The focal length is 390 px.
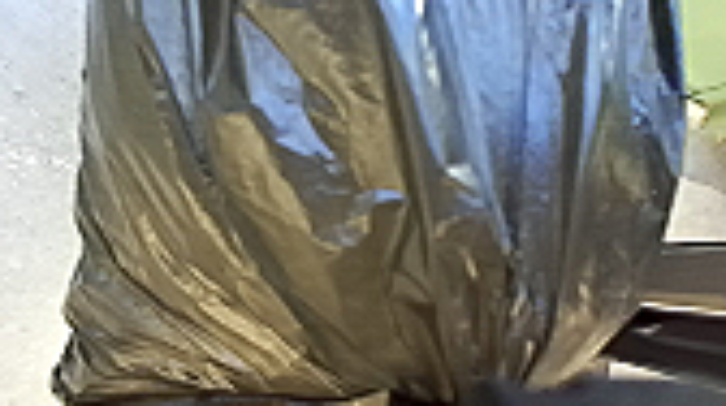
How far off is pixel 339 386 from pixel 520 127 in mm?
107

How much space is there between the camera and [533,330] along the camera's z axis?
4.97 inches

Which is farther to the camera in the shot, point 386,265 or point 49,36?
point 49,36

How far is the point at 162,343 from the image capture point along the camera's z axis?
15.9cm

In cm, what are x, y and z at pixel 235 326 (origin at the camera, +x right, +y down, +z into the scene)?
(-4.6, 4.4, 14.0)

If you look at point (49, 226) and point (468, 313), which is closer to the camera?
point (468, 313)

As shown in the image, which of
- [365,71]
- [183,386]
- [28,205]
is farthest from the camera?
[28,205]

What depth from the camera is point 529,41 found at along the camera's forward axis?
11.8 centimetres

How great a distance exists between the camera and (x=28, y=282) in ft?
1.422

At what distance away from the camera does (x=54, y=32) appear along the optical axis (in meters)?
0.465

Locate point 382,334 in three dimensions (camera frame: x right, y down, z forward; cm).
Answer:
(0.6, 4.3, 12.7)

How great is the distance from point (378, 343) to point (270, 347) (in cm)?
4.0

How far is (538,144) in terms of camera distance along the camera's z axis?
0.397 feet

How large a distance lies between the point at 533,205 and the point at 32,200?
53.5cm

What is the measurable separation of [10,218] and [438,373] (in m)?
0.521

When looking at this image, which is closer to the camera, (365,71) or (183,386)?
(365,71)

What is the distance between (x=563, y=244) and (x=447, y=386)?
60 millimetres

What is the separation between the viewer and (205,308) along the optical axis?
5.67 inches

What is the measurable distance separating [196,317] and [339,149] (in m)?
0.085

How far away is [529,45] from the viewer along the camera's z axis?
119 millimetres

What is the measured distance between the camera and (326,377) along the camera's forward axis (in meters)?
0.138

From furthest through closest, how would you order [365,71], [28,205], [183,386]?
[28,205], [183,386], [365,71]

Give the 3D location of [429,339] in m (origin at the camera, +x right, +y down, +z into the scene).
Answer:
(0.021, 0.043, 0.123)
